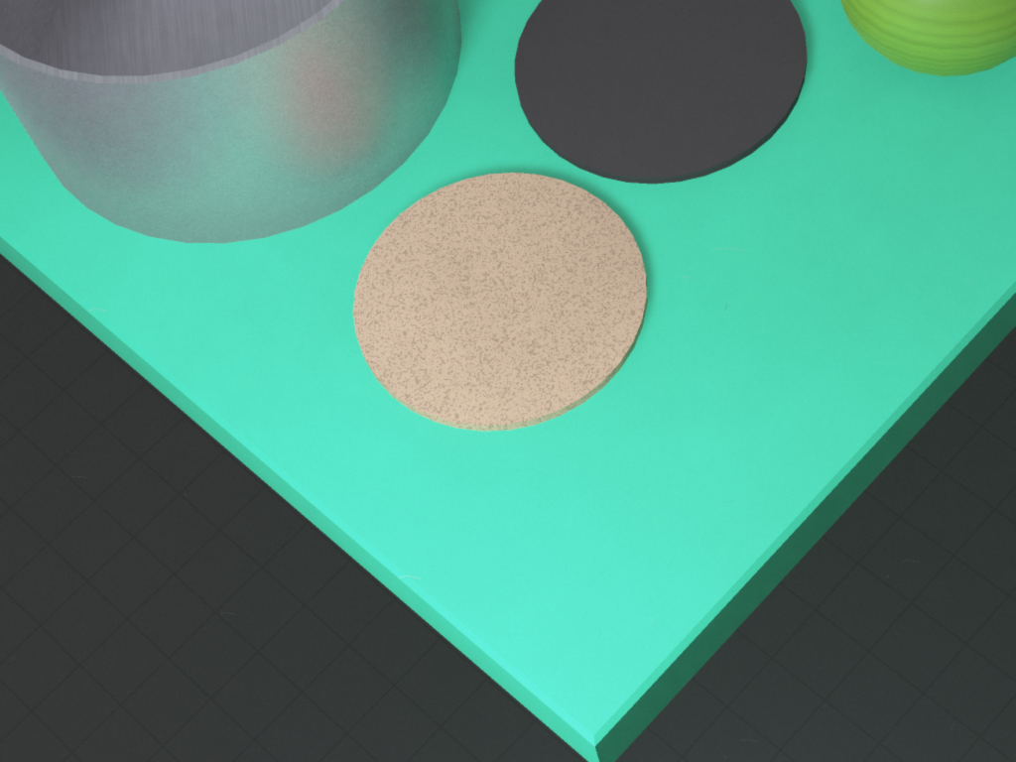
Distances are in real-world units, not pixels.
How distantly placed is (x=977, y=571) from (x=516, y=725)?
358 mm

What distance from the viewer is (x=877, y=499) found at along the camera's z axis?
1512mm

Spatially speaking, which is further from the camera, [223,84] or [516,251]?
[516,251]

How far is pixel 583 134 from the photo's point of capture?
0.702 m

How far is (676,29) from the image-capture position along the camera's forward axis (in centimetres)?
71.9

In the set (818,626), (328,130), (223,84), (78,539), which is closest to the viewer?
(223,84)

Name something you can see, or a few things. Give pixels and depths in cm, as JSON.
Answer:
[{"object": "coaster", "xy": [500, 302], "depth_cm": 67.3}]

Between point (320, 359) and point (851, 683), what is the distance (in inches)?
33.82

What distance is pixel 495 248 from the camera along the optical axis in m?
0.684

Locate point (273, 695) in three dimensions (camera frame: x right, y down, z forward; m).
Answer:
(-0.176, 0.236, 1.502)

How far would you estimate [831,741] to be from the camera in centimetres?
142.5

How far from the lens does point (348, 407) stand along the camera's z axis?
2.183 ft

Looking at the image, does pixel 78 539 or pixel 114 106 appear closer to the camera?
pixel 114 106

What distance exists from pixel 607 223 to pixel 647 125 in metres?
0.043

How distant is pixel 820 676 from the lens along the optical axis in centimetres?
145.0

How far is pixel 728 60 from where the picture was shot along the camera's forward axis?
2.327ft

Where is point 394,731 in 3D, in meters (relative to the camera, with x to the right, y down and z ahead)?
(-0.084, 0.259, 1.474)

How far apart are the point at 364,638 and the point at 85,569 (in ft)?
0.779
